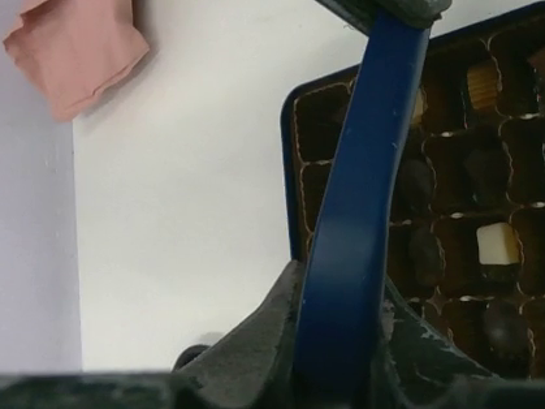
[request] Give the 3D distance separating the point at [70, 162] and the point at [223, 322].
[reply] 0.323 m.
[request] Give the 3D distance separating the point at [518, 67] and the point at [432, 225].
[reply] 0.092 m.
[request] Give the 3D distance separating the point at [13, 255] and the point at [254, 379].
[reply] 0.621 m.
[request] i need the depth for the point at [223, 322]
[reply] 0.473 m.
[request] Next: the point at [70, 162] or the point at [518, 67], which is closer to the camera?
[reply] The point at [518, 67].
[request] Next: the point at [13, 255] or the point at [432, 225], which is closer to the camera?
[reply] The point at [432, 225].
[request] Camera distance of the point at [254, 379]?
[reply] 0.075 m.
